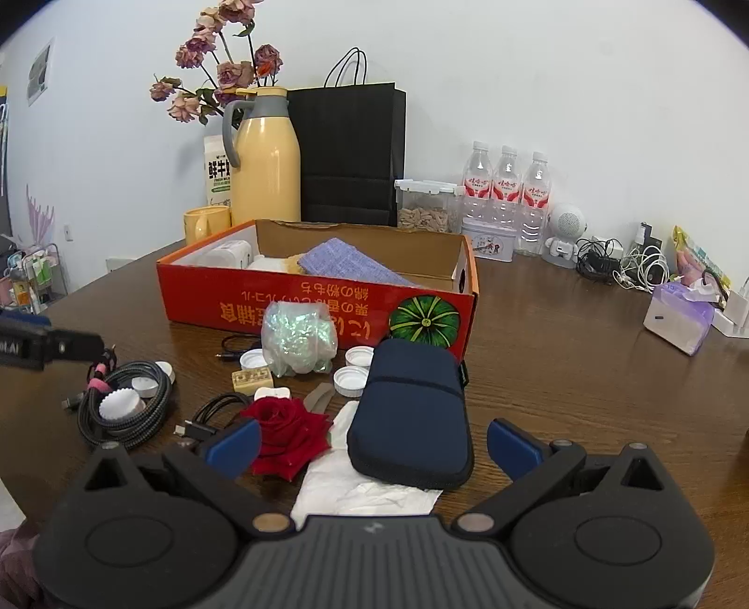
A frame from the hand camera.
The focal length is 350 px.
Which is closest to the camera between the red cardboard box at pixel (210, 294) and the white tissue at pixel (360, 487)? white tissue
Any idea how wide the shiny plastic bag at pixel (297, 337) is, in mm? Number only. 62
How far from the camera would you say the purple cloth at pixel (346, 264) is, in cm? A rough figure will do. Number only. 38
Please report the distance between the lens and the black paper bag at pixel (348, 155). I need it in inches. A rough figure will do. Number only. 25
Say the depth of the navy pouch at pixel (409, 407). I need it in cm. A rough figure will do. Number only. 21
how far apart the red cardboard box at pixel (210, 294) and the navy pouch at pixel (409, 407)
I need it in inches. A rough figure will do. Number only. 9
